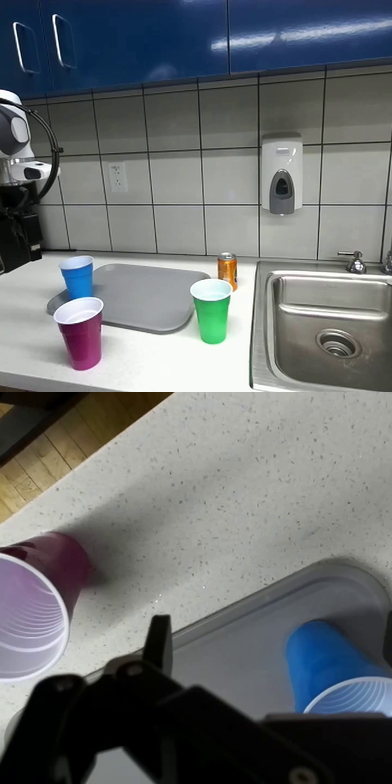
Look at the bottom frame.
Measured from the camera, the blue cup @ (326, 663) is 11.9 inches away.
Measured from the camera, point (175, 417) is 12.6 inches away.
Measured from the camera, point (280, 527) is 13.8 inches away.
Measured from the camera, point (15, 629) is 12.3 inches away.
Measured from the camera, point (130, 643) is 15.5 inches away.
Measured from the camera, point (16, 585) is 13.5 inches away.
